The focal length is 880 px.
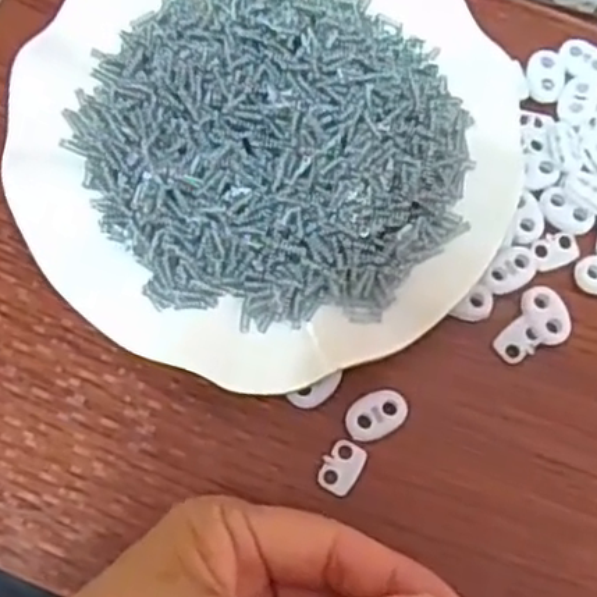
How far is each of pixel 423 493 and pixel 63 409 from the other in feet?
0.44

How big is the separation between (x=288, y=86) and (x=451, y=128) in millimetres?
63

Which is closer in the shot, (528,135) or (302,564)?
(302,564)

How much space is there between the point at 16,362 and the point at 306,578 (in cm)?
14.3

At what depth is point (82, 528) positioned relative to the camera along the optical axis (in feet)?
1.00

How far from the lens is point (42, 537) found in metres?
0.30

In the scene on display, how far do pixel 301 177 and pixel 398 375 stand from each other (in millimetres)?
80

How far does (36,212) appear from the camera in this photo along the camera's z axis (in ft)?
1.04

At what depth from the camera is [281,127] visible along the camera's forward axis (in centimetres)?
32.8

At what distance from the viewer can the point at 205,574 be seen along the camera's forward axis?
9.44 inches

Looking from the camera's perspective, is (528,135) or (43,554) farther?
(528,135)

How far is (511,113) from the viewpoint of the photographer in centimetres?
33.9

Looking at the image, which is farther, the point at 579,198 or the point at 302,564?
the point at 579,198

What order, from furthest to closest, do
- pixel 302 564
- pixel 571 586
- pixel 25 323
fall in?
pixel 25 323 → pixel 571 586 → pixel 302 564

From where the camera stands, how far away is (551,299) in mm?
327

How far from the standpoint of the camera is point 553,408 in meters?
0.32

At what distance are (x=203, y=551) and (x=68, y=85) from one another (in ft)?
0.61

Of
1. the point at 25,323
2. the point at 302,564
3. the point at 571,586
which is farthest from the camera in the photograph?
the point at 25,323

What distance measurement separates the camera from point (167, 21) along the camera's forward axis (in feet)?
1.13

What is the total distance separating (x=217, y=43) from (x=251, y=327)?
0.11 meters

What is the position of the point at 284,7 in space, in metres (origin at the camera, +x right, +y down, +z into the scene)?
(-0.005, -0.111, 0.340)

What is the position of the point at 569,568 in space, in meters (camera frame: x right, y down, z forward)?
(0.094, 0.093, 0.301)

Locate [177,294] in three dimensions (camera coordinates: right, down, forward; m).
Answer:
(-0.043, -0.001, 0.316)
